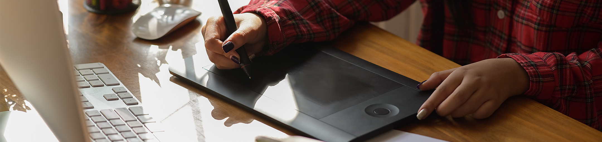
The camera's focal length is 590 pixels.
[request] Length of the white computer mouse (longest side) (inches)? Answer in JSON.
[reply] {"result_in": 4.3}
